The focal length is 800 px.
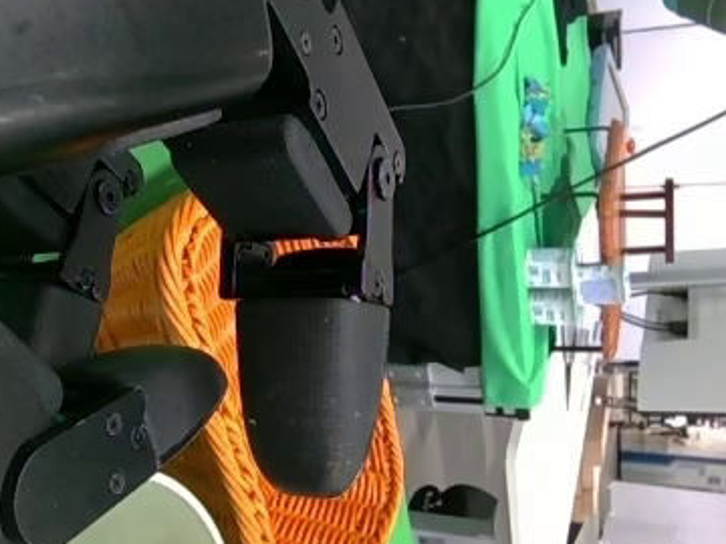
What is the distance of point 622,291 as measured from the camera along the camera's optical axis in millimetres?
1030

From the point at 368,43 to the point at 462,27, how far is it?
0.108 m

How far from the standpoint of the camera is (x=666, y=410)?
135.3cm

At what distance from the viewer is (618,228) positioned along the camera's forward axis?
1183mm

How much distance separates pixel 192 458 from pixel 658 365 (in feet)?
4.111

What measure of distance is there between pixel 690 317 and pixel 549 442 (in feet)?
1.299

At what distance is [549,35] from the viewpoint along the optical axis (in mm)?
1093

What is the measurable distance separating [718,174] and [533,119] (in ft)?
4.268

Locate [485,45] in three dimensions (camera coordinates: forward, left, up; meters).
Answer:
(0.895, -0.132, 0.250)

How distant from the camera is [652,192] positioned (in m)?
1.278

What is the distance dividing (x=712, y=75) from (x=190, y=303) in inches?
79.46

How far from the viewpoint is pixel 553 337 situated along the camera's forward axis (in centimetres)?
118.0

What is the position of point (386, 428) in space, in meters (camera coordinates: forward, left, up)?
(0.552, -0.015, -0.109)

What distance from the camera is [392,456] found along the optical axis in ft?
1.833

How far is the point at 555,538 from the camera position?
1.519 m

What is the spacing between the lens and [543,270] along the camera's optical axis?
1.044 meters

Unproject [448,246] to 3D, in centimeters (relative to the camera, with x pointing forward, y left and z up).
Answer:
(101.7, -10.6, 3.1)

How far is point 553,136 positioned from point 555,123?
32 millimetres
